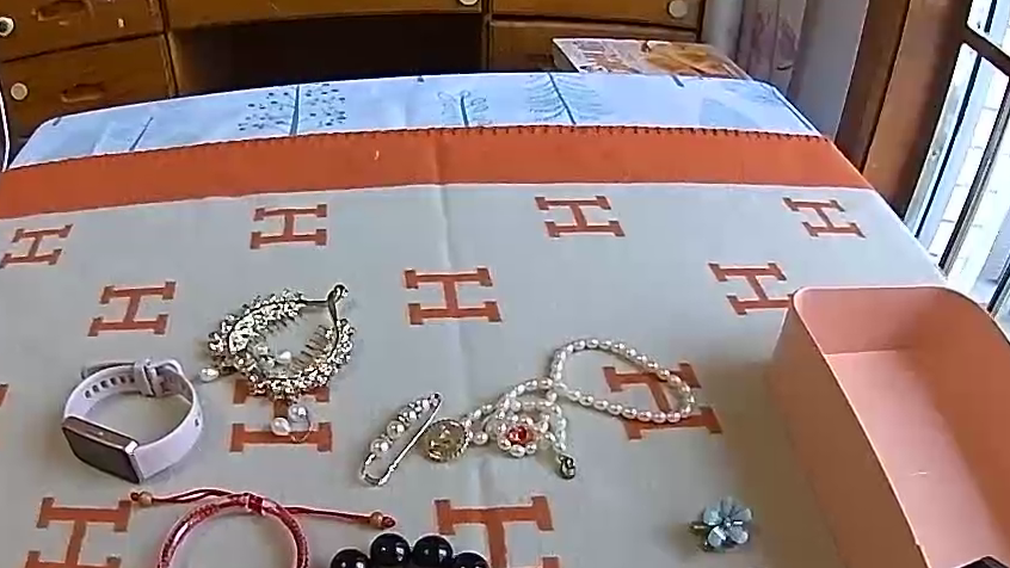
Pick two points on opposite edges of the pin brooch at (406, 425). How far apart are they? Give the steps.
Physical span ~ 5.1 cm
Opposite edges: (362, 480), (433, 392)
Span in the image = sqrt((433 - 362)**2 + (480 - 392)**2) = 113 px
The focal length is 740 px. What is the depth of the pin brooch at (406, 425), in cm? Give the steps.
Depth = focal length * physical span / span in the image = 740 * 5.1 / 113 = 33.4 cm
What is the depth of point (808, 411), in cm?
28.8
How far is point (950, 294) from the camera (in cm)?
30.3
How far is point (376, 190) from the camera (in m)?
0.46
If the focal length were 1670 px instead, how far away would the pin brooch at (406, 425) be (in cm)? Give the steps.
Depth = focal length * physical span / span in the image = 1670 * 5.1 / 113 = 75.4 cm
